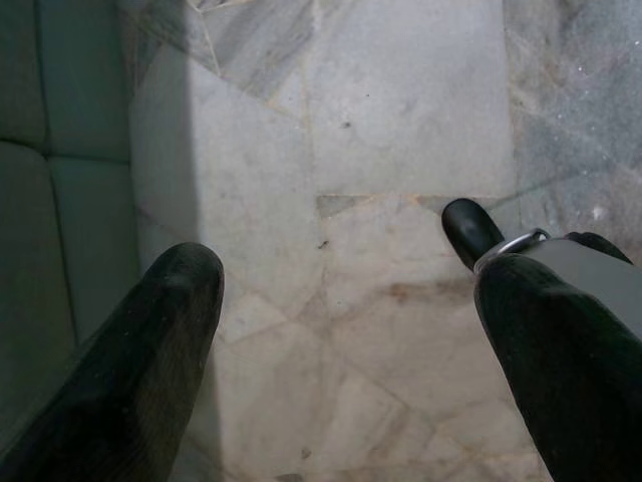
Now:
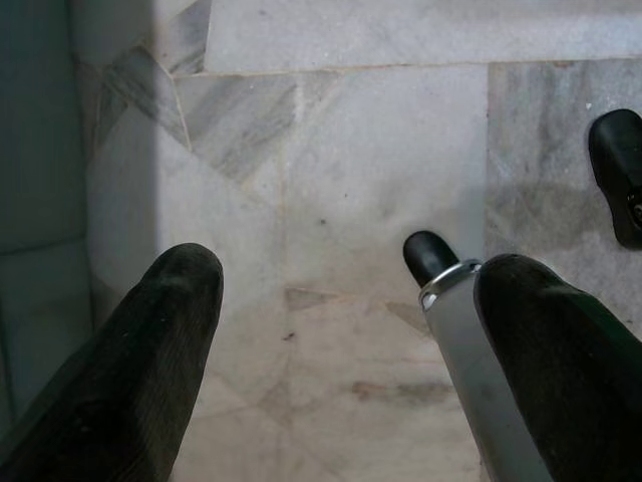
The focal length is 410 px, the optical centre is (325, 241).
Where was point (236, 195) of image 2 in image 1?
[264, 111]
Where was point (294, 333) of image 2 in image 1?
[328, 241]
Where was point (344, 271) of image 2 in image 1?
[372, 171]
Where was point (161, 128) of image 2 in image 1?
[192, 60]
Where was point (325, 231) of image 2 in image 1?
[350, 133]
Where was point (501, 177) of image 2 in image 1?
[521, 53]
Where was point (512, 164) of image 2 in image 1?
[530, 38]
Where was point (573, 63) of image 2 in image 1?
out of view
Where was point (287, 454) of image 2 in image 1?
[330, 369]
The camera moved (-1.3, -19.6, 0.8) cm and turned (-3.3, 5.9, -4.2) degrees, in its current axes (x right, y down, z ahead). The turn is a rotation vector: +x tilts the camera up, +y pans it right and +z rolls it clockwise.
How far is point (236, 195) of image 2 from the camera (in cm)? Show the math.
Same point in image 1: (264, 111)
Lens distortion: small
Corrected for the turn = (264, 111) rotated by (3.3, -5.9, 4.2) degrees = (229, 76)
Shift in y = 76 − 195 = -119 px
Pixels from centre = 76 − 241 = -165 px
Depth = (focal length × move down − pixels from centre × move ahead) / shift = (410 × (-19.6) − (-165) × 0.8) / (-119) = (-8036 − (-132)) / (-119) = -7904 / (-119) = 66.4 cm
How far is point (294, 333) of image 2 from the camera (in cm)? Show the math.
Same point in image 1: (328, 241)
Lens distortion: small
Corrected for the turn = (328, 241) rotated by (3.3, -5.9, 4.2) degrees = (287, 216)
Shift in y = 216 − 333 = -117 px
Pixels from centre = 216 − 241 = -25 px
Depth = (focal length × move down − pixels from centre × move ahead) / shift = (410 × (-19.6) − (-25) × 0.8) / (-117) = (-8036 − (-20)) / (-117) = -8016 / (-117) = 68.5 cm
